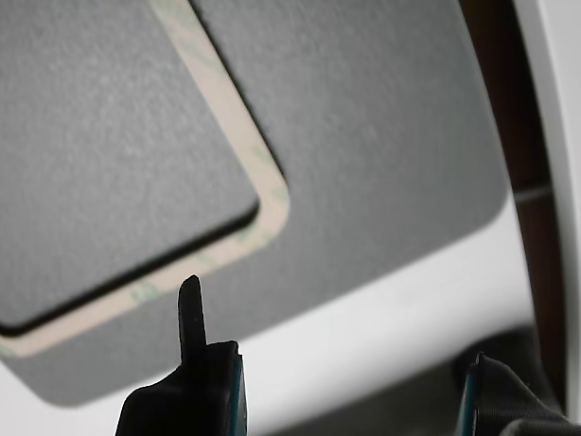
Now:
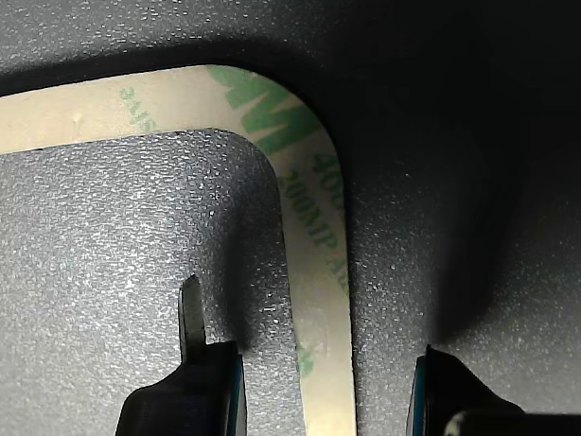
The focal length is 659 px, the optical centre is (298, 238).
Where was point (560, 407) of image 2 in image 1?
out of view
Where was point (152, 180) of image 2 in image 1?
out of view
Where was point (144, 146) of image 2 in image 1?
out of view
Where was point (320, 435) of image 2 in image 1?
out of view
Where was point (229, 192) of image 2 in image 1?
out of view
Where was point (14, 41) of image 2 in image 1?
out of view
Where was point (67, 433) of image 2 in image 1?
out of view
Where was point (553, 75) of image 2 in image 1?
out of view
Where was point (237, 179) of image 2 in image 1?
out of view
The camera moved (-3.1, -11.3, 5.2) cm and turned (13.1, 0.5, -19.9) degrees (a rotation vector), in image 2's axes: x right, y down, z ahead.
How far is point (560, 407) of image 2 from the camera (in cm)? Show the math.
Match in image 1: out of view, so can't triangulate
Estimated depth ≈ 14.5 cm
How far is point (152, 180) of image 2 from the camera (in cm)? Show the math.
Match in image 1: out of view, so can't triangulate
Estimated depth ≈ 11.9 cm
